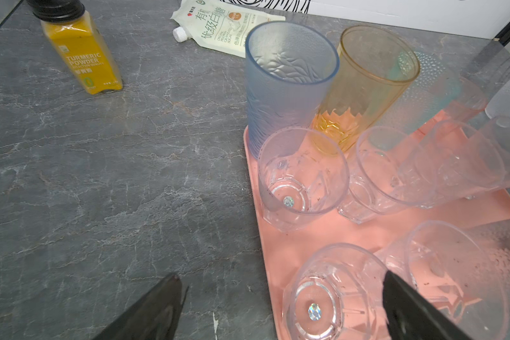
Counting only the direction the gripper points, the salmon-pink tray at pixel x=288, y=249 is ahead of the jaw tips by 11 centimetres.
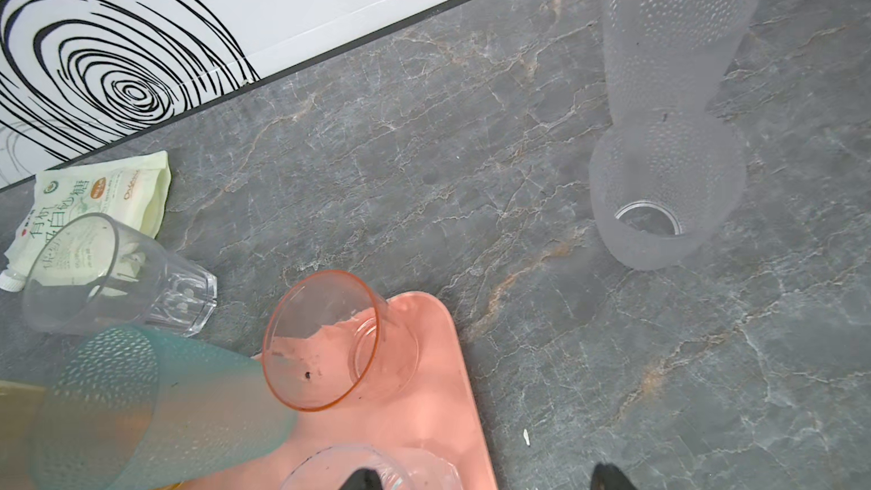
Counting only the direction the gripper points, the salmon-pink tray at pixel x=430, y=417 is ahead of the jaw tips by 13 centimetres.
